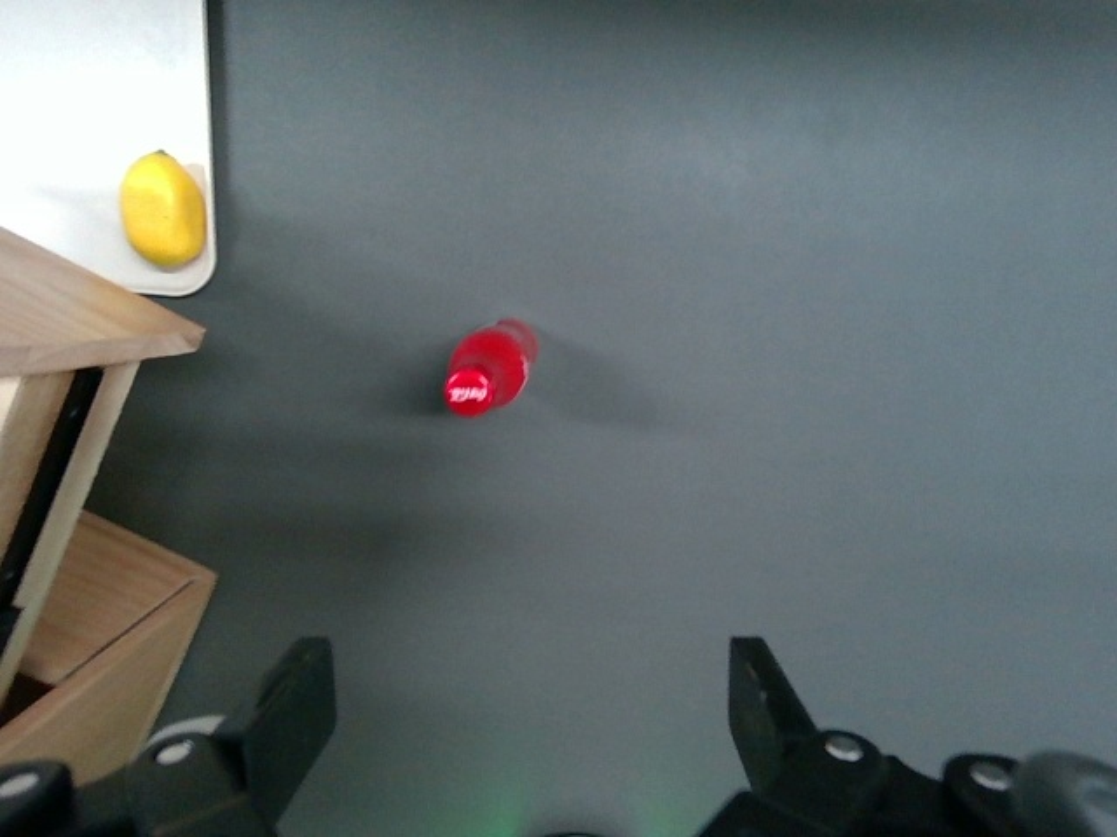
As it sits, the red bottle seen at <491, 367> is 0.185 m tall.
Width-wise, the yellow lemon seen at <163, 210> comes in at 0.060 m.
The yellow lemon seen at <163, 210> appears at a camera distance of 0.492 m.
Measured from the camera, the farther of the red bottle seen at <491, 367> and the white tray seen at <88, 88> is the white tray.
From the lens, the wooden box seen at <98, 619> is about 0.500 m away.
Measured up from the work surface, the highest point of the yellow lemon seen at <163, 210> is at 0.047 m.
